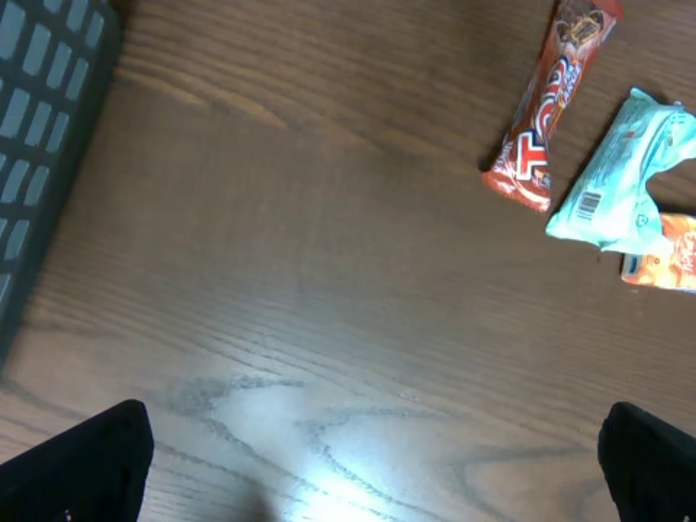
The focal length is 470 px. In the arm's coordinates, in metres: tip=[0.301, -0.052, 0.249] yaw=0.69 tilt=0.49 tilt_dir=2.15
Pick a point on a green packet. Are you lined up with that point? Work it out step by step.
Green packet: at (605, 216)
Spot straight below the gripper: (352, 315)
Error right in the picture ≈ 0.178 m
Error up in the picture ≈ 0.074 m
Picture right, in the arm's axes = (cos(yaw), sin(yaw)) = (cos(0.69), sin(0.69)) = (0.771, 0.637)
Picture up, in the arm's axes = (-sin(yaw), cos(yaw)) = (-0.637, 0.771)
Move = error right × picture right + error up × picture up = 0.178 × (0.771, 0.637) + 0.074 × (-0.637, 0.771) = (0.090, 0.170) m
New position = tip + move = (0.301, -0.052) + (0.090, 0.170) = (0.391, 0.118) m
Length of the move = √(0.090² + 0.170²) = 0.192 m
Lined up (within 0.02 m)? 0.192 ≥ 0.02, so no
